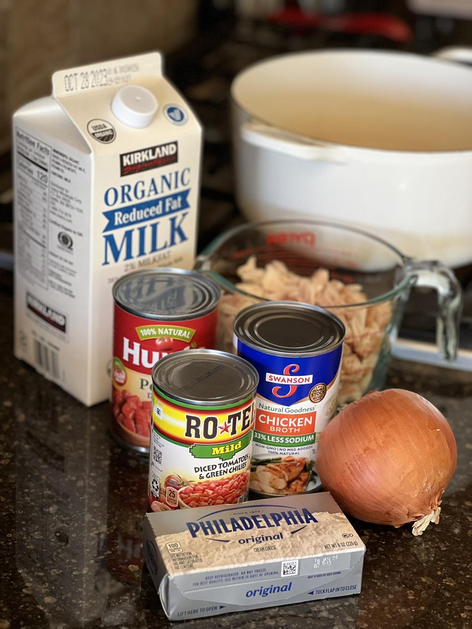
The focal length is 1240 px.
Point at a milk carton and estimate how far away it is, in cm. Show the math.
Position in the image: (96, 209)
Endpoints: (56, 380), (134, 58)
Span in the image = sqrt((134 - 56)^2 + (380 - 58)^2) = 331 px
Real span ≈ 23.5 cm
Distance from the camera = focal length * real span / span in the image = 1240 * 23.5 / 331 = 88.0 cm
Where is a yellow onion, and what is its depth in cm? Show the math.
Position in the image: (389, 459)
Endpoints: (347, 406), (437, 523)
Span in the image = sqrt((437 - 347)^2 + (523 - 406)^2) = 148 px
Real span ≈ 9.3 cm
Distance from the camera = focal length * real span / span in the image = 1240 * 9.3 / 148 = 77.9 cm
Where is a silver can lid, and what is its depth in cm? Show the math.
Position in the image: (288, 329)
Endpoints: (234, 324), (345, 334)
Span in the image = sqrt((345 - 234)^2 + (334 - 324)^2) = 111 px
Real span ≈ 7.4 cm
Distance from the camera = focal length * real span / span in the image = 1240 * 7.4 / 111 = 82.7 cm
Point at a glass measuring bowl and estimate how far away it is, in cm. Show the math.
Position in the image: (347, 269)
Endpoints: (207, 247), (457, 328)
Span in the image = sqrt((457 - 207)^2 + (328 - 247)^2) = 263 px
Real span ≈ 20.1 cm
Distance from the camera = focal length * real span / span in the image = 1240 * 20.1 / 263 = 94.8 cm
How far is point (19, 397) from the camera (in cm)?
92.0
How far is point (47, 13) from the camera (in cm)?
125.4
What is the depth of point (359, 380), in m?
0.91
